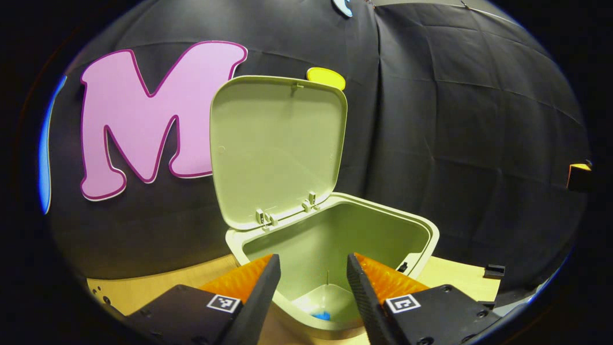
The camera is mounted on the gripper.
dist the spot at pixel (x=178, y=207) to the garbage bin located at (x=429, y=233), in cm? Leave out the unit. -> 42.4
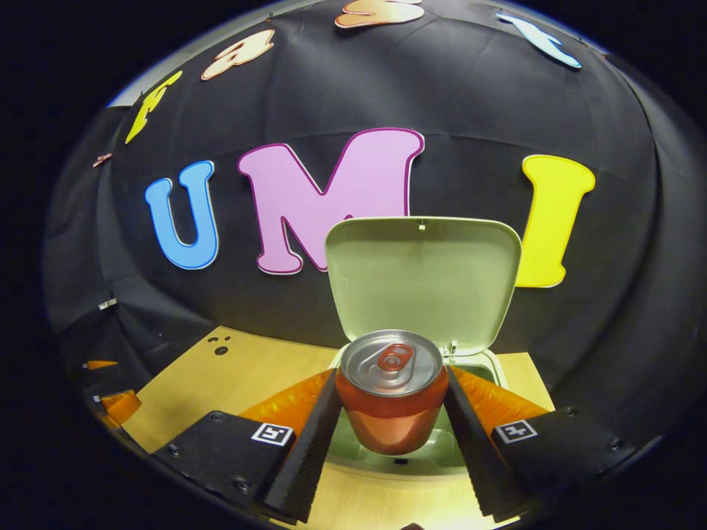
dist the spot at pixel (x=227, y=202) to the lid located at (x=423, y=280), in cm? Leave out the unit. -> 44.1
